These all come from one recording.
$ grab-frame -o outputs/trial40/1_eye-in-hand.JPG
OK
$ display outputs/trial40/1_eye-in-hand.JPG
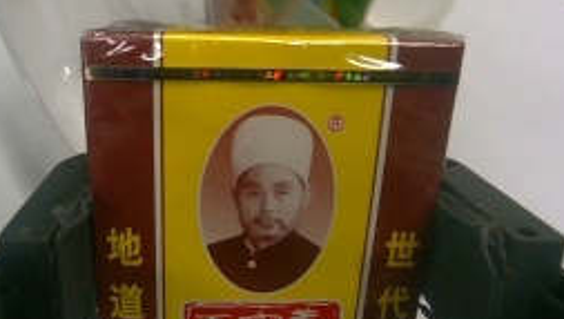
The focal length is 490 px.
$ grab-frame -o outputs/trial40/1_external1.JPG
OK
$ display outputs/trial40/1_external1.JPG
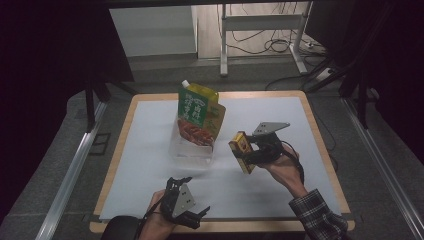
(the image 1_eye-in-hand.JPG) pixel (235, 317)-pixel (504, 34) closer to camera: pixel (235, 317)
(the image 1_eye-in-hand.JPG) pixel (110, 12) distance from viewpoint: 29.3 cm
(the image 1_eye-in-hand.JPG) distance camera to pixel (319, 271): 8.5 cm
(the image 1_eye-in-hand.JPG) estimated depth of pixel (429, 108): 7.9 cm
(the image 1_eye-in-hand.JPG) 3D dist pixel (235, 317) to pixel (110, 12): 26.1 cm
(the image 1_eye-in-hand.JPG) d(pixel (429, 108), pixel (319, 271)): 3.2 cm
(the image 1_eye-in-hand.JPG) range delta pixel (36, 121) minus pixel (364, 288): 19.0 cm
